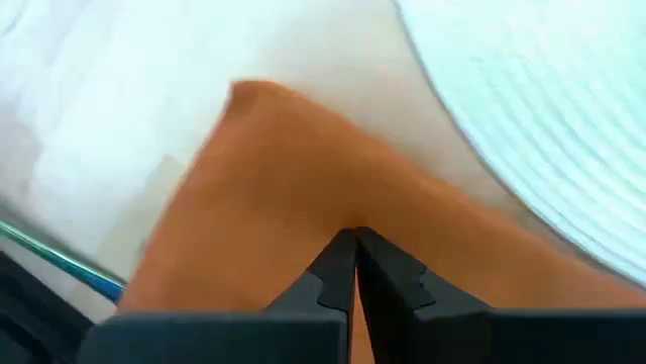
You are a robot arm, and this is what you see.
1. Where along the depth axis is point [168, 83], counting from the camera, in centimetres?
Around 12.8 cm.
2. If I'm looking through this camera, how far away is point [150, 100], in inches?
Around 5.1 in.
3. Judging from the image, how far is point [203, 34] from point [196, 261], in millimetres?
Around 88 mm.
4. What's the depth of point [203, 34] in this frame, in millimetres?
Around 122 mm.
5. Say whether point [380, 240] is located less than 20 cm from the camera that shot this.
Yes.
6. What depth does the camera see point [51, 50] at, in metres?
Around 0.130 m.
